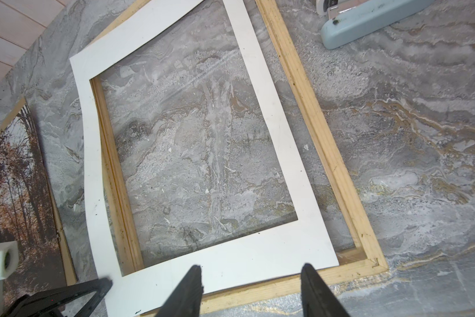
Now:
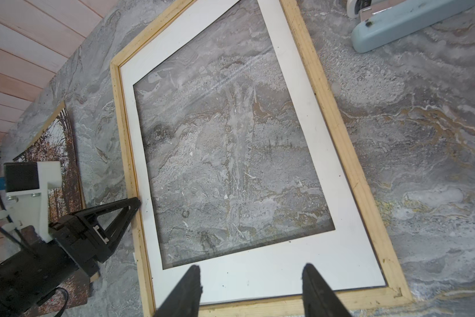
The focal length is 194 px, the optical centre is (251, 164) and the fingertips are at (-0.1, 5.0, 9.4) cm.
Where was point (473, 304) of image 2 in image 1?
[426, 271]
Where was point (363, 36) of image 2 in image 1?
[331, 33]
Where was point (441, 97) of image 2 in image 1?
[399, 91]
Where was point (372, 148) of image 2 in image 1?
[342, 139]
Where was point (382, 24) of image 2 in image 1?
[347, 23]
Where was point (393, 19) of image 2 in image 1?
[357, 18]
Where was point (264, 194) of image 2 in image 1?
[244, 186]
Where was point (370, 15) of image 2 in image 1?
[336, 13]
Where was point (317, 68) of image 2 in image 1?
[294, 59]
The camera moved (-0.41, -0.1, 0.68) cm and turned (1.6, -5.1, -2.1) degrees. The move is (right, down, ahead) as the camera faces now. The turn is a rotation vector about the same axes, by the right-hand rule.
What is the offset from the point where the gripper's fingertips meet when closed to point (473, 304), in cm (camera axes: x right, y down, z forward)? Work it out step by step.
Same point in image 1: (426, 271)
Lens distortion: small
Without the rotation = (426, 271) rotated by (-1.6, 5.1, 2.1) degrees = (459, 296)
Disparity in x = 459 - 473 = -14 px
Pixels from centre = 459 - 251 = 208 px
Depth = (focal length × move right - pixels from centre × move ahead) / disparity = (194 × (-0.41) - 208 × 0.68) / (-14) = (-79.54 - 141.44) / (-14) = -220.98 / (-14) = 15.8 cm
Right of the camera ≈ 18.3 cm
Down from the camera ≈ 10.7 cm
Offset = (right, down, depth) - fingertips = (18.3, 10.7, 15.8) - (-0.1, 5.0, 9.4) = (18.4, 5.7, 6.4) cm
Between the fingers? no
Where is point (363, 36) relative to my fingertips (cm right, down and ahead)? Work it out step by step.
Same point in image 1: (331, 33)
Lens distortion: small
Without the rotation = (331, 33) rotated by (-1.6, 5.1, 2.1) degrees = (355, 39)
Disparity in x = 355 - 363 = -8 px, too small to triangulate
Depth by eye ≈ 18.6 cm
Right of the camera ≈ 10.9 cm
Down from the camera ≈ -11.6 cm
Offset = (right, down, depth) - fingertips = (10.9, -11.6, 18.6) - (-0.1, 5.0, 9.4) = (11.0, -16.6, 9.2) cm
Between the fingers? no
